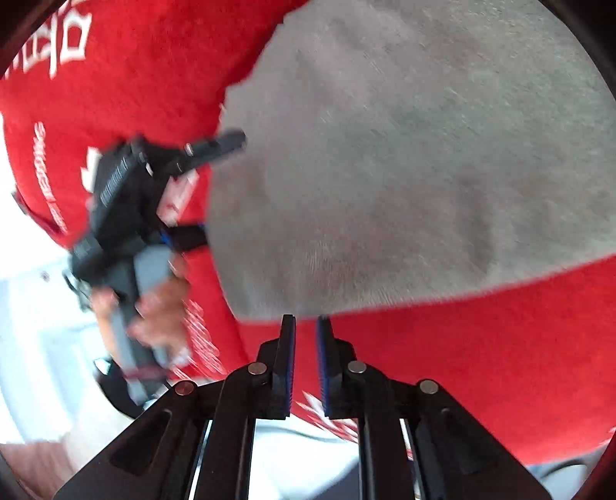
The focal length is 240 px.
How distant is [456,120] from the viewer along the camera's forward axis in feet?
0.242

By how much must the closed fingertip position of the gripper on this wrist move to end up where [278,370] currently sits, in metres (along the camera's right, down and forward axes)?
(-0.010, 0.004, -0.049)

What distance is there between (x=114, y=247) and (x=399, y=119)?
16.2 centimetres

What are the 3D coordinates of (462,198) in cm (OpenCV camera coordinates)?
(6.8, -2.6, 8.1)

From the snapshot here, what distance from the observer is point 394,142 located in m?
0.099

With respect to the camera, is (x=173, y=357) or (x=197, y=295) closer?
(x=173, y=357)

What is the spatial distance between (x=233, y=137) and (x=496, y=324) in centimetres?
17.1

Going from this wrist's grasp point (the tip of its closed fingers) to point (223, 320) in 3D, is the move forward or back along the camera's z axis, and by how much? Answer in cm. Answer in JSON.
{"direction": "forward", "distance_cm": 23.3}

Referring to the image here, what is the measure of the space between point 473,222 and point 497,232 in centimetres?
1.2

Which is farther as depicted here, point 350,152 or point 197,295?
point 197,295

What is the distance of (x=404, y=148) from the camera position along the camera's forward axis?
0.096 metres

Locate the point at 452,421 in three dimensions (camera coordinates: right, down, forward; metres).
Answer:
(0.045, 0.048, 0.048)

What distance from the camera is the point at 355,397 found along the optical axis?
7.2 centimetres

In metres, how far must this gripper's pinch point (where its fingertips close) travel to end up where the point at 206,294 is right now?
0.319

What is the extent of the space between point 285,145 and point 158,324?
150 mm

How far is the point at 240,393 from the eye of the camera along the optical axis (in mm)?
64

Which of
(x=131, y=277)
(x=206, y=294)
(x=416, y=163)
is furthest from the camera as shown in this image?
(x=206, y=294)

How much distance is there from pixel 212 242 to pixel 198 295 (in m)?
0.264

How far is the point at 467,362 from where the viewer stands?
0.306 feet

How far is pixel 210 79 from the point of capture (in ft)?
0.628

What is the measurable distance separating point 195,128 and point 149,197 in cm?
25.1

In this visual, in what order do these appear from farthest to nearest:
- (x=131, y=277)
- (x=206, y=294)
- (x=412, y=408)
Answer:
1. (x=206, y=294)
2. (x=131, y=277)
3. (x=412, y=408)

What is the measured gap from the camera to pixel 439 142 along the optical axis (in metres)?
0.083

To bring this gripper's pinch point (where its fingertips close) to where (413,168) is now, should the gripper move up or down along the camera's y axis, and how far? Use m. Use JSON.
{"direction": "up", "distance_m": 0.079}

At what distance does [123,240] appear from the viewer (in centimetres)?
10.0

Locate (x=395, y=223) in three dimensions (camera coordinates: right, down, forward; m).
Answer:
(0.045, -0.018, 0.106)
